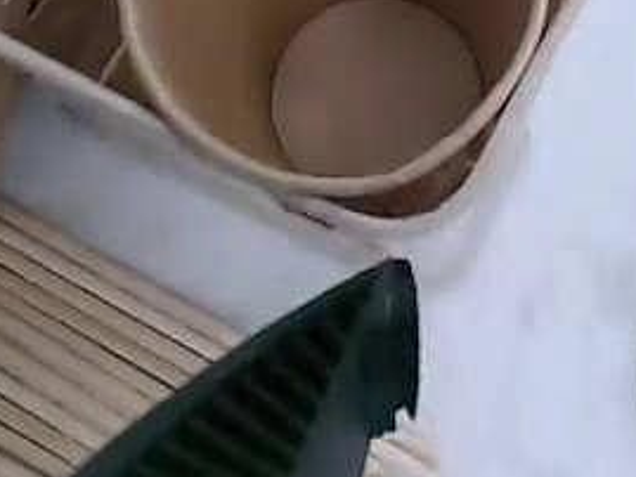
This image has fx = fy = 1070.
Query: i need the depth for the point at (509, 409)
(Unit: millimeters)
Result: 315 millimeters
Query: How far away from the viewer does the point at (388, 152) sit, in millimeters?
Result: 291 millimeters
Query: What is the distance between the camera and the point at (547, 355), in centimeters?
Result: 31.6 centimeters
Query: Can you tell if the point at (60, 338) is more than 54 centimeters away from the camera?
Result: no
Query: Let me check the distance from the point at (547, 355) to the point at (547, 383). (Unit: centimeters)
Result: 0.8 centimeters
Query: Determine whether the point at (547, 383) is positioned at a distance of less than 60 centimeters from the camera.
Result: yes
